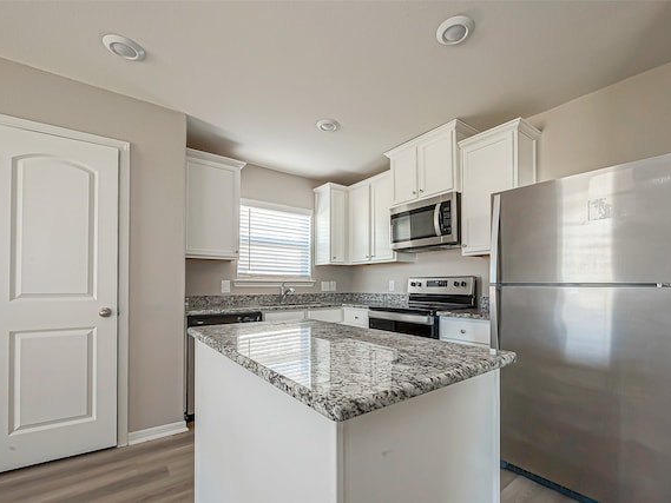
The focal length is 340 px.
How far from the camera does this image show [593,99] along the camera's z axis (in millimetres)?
2454

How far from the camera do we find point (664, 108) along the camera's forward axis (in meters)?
2.16

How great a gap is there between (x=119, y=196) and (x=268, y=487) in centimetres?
229

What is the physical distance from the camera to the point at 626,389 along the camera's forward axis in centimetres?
160

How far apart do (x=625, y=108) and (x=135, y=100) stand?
3.48 metres

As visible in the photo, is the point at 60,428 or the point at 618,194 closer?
the point at 618,194

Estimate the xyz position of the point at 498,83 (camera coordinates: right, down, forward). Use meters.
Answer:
(1.10, -1.14, 2.31)

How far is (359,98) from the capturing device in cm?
251

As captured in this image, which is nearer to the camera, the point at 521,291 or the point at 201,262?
the point at 521,291

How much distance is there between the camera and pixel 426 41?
1911 millimetres

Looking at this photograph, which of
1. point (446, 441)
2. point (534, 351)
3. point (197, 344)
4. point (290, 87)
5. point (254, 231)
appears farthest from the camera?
point (254, 231)

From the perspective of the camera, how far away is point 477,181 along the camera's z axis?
2729 mm

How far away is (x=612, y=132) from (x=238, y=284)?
3.46m

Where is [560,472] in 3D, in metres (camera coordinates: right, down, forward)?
(1.19, 1.17, 1.80)

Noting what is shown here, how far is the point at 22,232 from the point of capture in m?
2.11

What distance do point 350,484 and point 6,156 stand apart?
2702 millimetres

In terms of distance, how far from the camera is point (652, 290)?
154 centimetres

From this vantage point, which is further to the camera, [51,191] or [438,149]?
[438,149]

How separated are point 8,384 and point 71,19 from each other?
213 centimetres

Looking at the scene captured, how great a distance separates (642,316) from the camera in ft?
5.13

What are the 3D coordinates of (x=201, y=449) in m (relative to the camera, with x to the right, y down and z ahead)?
(-0.60, 0.88, 1.50)

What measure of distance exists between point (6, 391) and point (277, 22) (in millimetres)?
2663

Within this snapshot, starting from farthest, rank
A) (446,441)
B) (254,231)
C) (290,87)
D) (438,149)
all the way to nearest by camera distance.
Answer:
(254,231) → (438,149) → (290,87) → (446,441)
